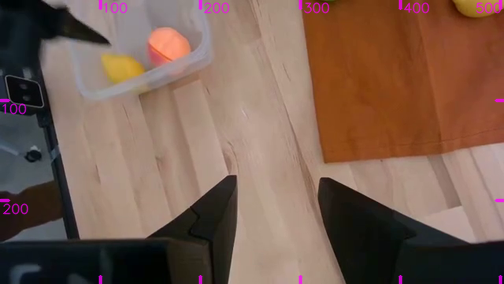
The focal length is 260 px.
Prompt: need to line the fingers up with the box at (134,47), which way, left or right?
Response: left

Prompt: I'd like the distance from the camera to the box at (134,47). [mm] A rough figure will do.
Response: 359

